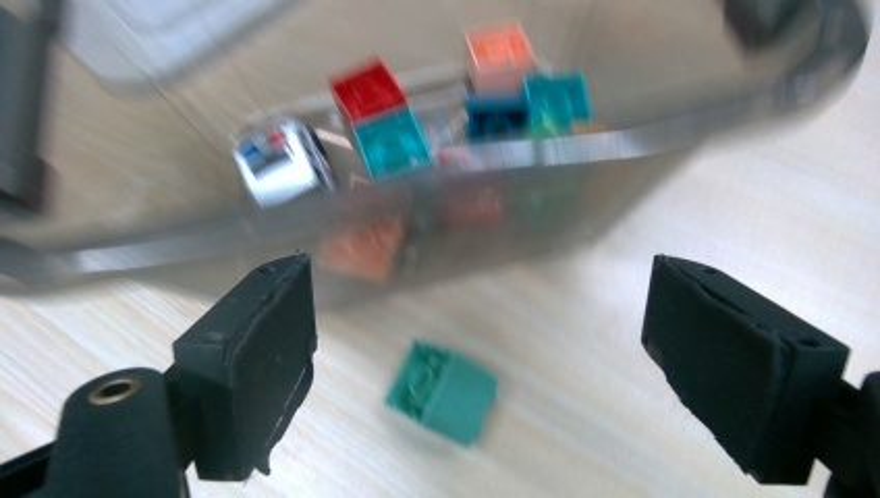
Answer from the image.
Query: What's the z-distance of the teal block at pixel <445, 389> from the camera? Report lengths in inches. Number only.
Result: 7.0
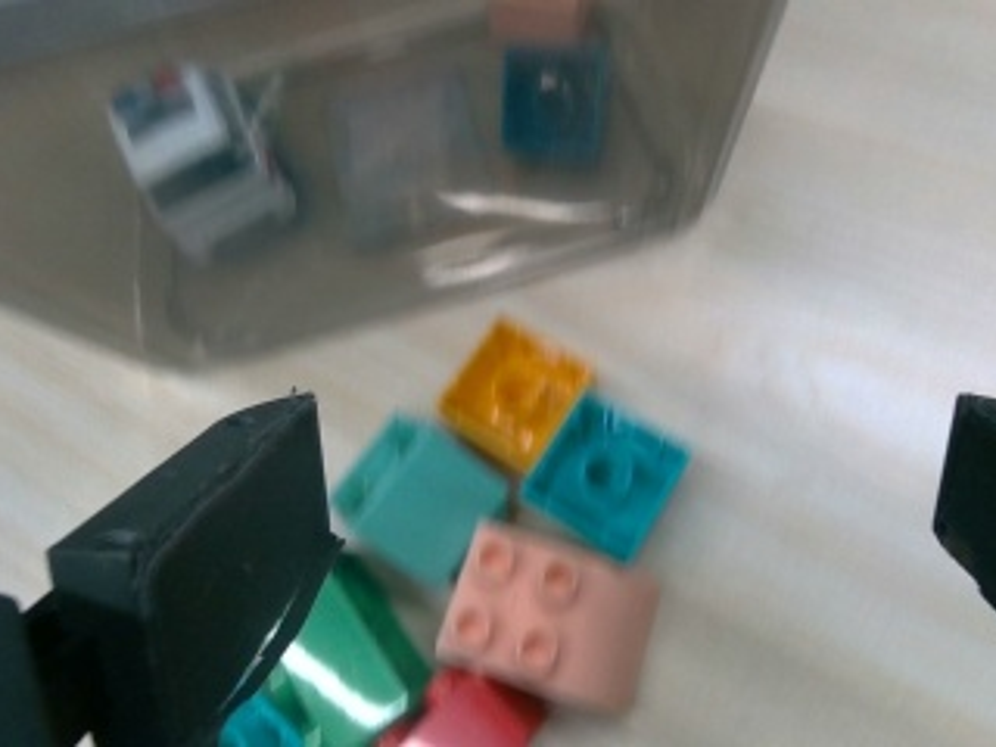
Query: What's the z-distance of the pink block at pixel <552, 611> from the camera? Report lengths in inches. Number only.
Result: 6.2
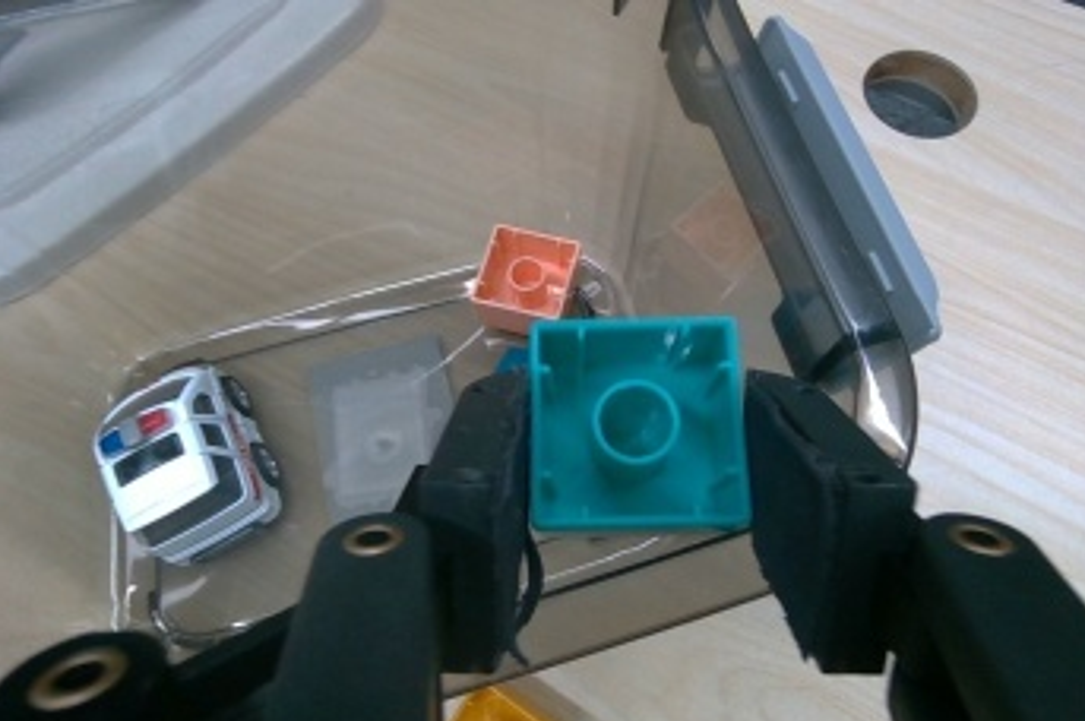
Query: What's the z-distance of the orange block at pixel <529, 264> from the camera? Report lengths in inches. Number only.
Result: 9.5
